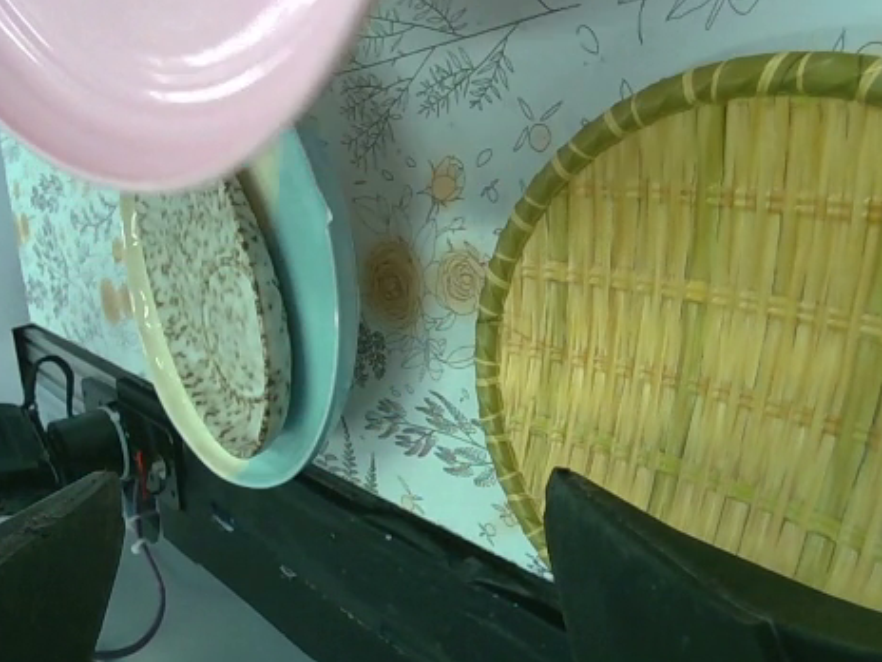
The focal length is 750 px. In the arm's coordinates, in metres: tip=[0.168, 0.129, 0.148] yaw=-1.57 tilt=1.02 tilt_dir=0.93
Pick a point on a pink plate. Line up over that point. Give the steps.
Pink plate: pixel (143, 52)
Going straight down, the gripper lands at: (678, 367)
Gap right in the picture ≈ -0.088 m
Gap up in the picture ≈ 0.086 m
Picture right, in the arm's axes = (cos(yaw), sin(yaw)) = (cos(-1.57), sin(-1.57)) = (0.001, -1.000)
Picture up, in the arm's axes = (-sin(yaw), cos(yaw)) = (1.000, 0.001)
Move = gap right * picture right + gap up * picture up = -0.088 * (0.001, -1.000) + 0.086 * (1.000, 0.001) = (0.086, 0.088) m
Goal = tip + move = (0.168, 0.129) + (0.086, 0.088) = (0.254, 0.217) m
Distance to move = sqrt(0.086^2 + 0.088^2) = 0.123 m
Lined up already (within 0.02 m)? 0.123 >= 0.02, so no
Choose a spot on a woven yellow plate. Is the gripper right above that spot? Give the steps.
Woven yellow plate: pixel (713, 333)
Going straight down, the gripper lands at: (678, 367)
Gap right in the picture ≈ 0.009 m
Gap up in the picture ≈ 0.013 m
Picture right, in the arm's axes = (cos(yaw), sin(yaw)) = (cos(-1.57), sin(-1.57)) = (0.001, -1.000)
Picture up, in the arm's axes = (-sin(yaw), cos(yaw)) = (1.000, 0.001)
Move = gap right * picture right + gap up * picture up = 0.009 * (0.001, -1.000) + 0.013 * (1.000, 0.001) = (0.013, -0.009) m
Goal = tip + move = (0.168, 0.129) + (0.013, -0.009) = (0.181, 0.120) m
Distance to move = sqrt(0.013^2 + (-0.009)^2) = 0.016 m
Lined up (within 0.02 m)? 0.016 < 0.02, so yes
